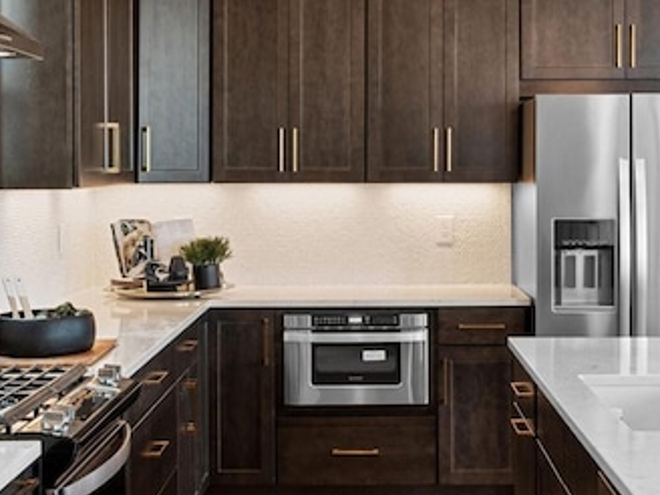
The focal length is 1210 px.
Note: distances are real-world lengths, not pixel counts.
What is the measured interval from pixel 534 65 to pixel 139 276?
1.94m

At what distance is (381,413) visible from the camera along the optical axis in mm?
5109

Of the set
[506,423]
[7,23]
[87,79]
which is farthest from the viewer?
[506,423]

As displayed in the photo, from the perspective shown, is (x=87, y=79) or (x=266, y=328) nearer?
(x=87, y=79)

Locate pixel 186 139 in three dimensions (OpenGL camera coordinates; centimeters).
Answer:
(-62, 47, -527)

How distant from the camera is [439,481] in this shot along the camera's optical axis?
510 cm

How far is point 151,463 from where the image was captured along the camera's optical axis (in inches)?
144

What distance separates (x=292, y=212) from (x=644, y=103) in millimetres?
1768

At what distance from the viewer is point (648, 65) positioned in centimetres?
520

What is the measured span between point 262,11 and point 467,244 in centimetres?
144

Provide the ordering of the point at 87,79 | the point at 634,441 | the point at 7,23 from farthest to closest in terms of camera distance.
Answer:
the point at 87,79 > the point at 7,23 > the point at 634,441

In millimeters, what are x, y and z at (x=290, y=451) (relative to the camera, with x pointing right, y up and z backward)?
(-160, -845, -5127)

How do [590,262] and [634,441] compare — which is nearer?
[634,441]

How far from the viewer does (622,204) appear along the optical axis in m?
4.81

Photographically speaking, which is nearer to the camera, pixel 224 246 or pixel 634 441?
pixel 634 441

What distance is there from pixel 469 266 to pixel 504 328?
2.27 ft

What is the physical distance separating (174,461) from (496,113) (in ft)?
6.97

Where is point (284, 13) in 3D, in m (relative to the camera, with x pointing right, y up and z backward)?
(-0.20, 1.03, -5.30)

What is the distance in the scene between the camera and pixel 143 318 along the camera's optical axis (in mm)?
4451

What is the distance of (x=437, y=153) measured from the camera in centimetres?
531

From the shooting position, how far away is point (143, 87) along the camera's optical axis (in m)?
5.15

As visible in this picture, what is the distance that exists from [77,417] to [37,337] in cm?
80

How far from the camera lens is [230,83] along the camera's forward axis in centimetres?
533
